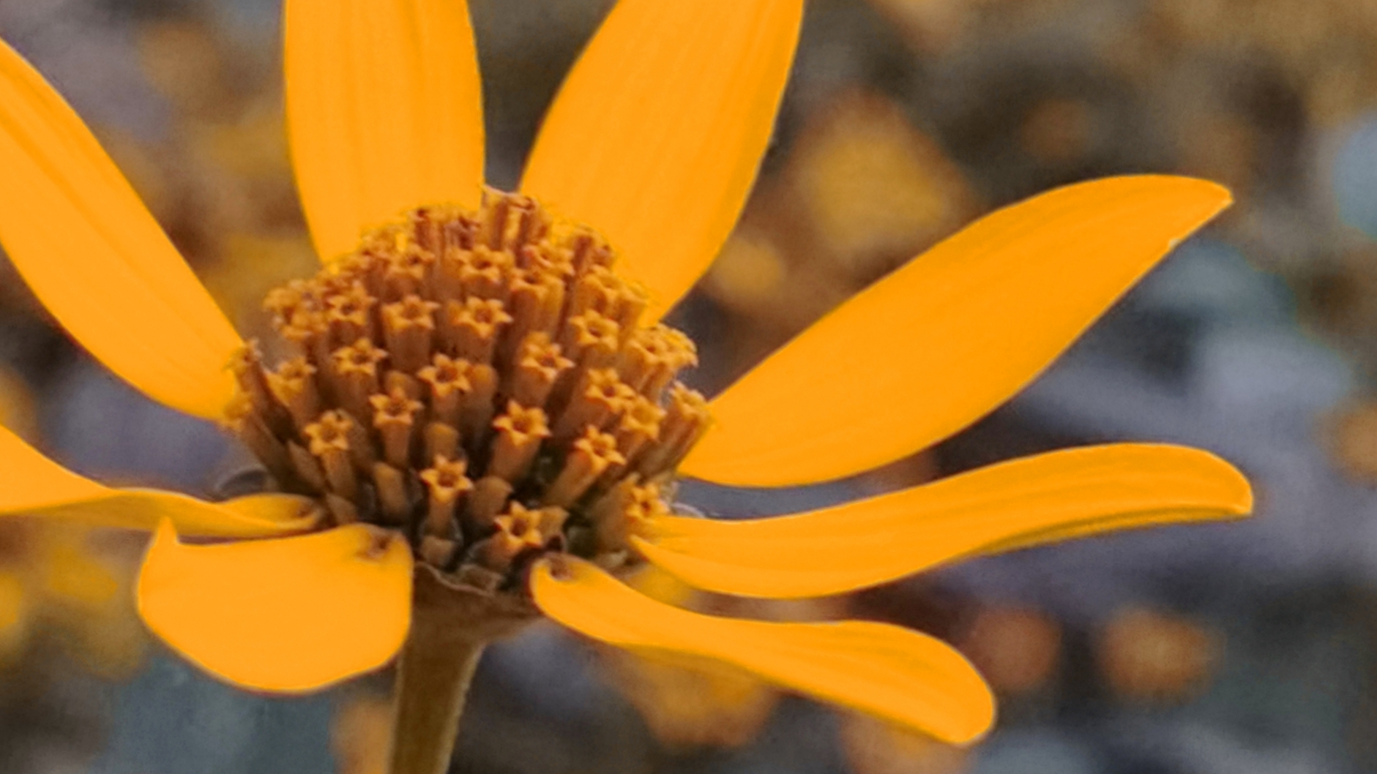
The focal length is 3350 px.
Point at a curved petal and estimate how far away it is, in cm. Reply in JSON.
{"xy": [952, 519], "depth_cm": 10.9}
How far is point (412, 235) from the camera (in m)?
0.127
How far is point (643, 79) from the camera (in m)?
0.130
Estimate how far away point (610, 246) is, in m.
0.130
